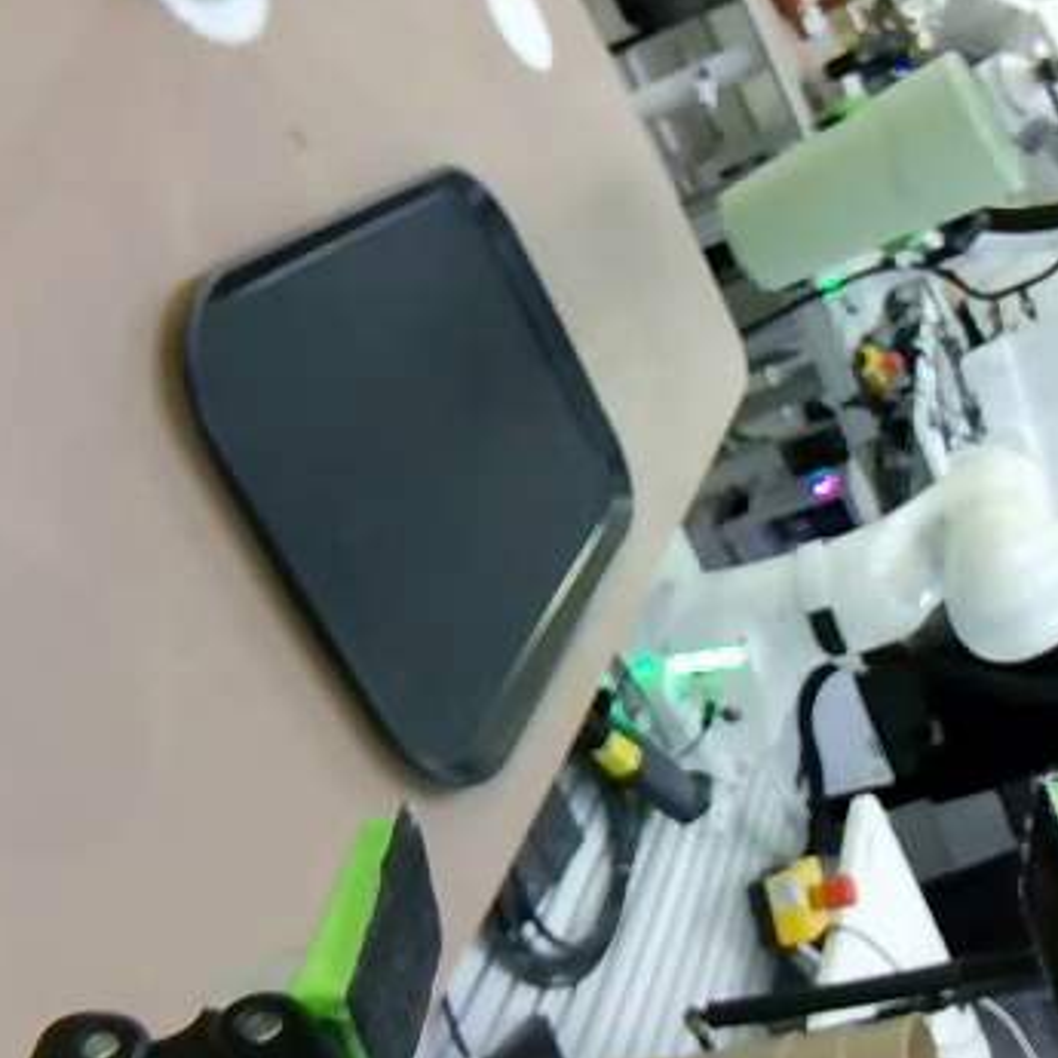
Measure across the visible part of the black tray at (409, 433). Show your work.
True size ≈ 26.3 cm
Edges: (308, 233), (538, 694)
Size in the image = √((538 - 308)² + (694 - 233)²) = 515 px
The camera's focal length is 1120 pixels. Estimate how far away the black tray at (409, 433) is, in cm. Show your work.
Depth = focal length · true size / size in the image = 1120 · 26.3 / 515 = 57.2 cm
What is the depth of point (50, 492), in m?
0.35
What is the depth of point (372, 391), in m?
0.55
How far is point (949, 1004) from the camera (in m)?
0.70
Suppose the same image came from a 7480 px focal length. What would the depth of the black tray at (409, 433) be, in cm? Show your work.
Depth = focal length · true size / size in the image = 7480 · 26.3 / 515 = 382.0 cm
